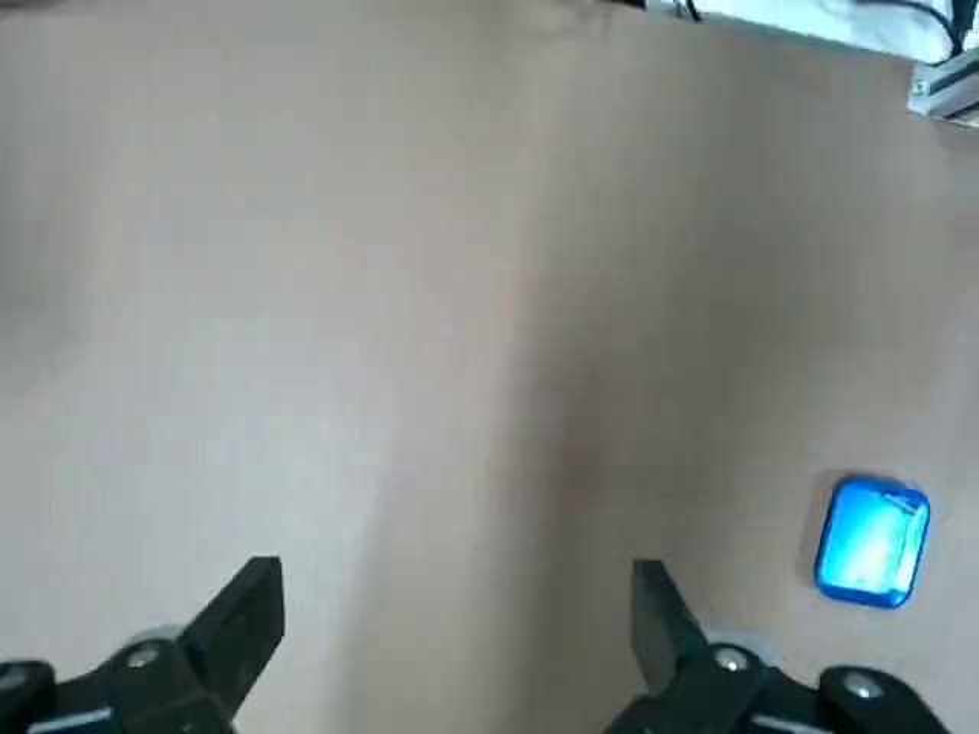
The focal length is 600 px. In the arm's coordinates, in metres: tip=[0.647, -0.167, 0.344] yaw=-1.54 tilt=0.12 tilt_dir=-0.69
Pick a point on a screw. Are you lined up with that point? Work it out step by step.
Screw: at (858, 684)
Where the gripper would land: (457, 419)
Gap right in the image ≈ 0.059 m
Gap up in the image ≈ 0.006 m (measured in the arm's xy plane; from this camera angle, the point appears below the landing spot)
Image right, in the arm's axes = (cos(yaw), sin(yaw)) = (cos(-1.54), sin(-1.54)) = (0.031, -1.000)
Image up, in the arm's axes = (-sin(yaw), cos(yaw)) = (1.000, 0.031)
Move = gap right × image right + gap up × image up = 0.059 × (0.031, -1.000) + 0.006 × (1.000, 0.031) = (0.008, -0.059) m
Goal = tip + move = (0.647, -0.167) + (0.008, -0.059) = (0.655, -0.226) m
Distance to move = √(0.008² + (-0.059)²) = 0.060 m
Lined up (within 0.02 m)? 0.060 ≥ 0.02, so no
